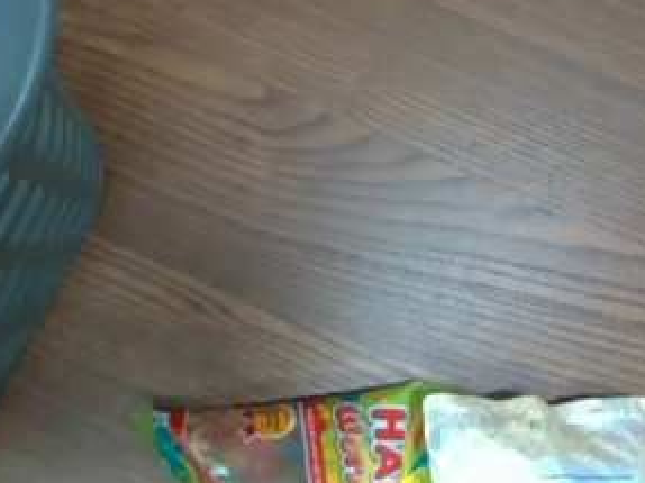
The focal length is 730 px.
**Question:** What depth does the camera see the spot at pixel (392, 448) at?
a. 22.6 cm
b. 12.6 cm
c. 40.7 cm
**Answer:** c

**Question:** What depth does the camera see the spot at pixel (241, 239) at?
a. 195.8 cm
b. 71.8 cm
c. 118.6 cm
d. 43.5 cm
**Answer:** d

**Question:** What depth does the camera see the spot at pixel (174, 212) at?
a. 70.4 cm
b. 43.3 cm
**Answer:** b

